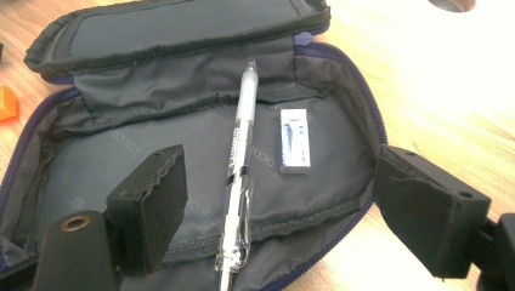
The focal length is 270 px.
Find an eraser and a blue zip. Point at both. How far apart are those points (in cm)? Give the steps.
Eraser: at (295, 163), depth ~ 15.7 cm
Blue zip: at (68, 93), depth ~ 17.3 cm
Offset across the image ~ 15.4 cm
Depth offset = 17.3 - 15.7 = 1.6 cm
Total distance = sqrt(offset across the image**2 + depth offset**2) = sqrt(15.4**2 + 1.6**2) = 15.5 cm
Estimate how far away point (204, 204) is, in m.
0.155
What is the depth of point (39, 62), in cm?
17.7
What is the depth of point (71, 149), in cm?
17.0
